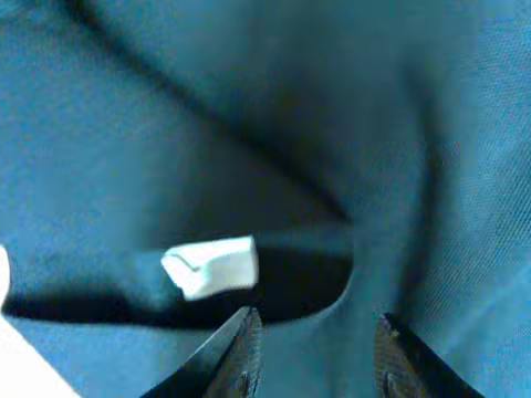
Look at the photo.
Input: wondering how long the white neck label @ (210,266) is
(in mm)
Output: I'd say 34 millimetres.
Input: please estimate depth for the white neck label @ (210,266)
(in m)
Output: Roughly 0.129 metres from the viewpoint.
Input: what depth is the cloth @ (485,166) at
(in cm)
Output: 10.7 centimetres.
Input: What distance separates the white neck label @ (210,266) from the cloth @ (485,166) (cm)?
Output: Just about 9.8 centimetres.
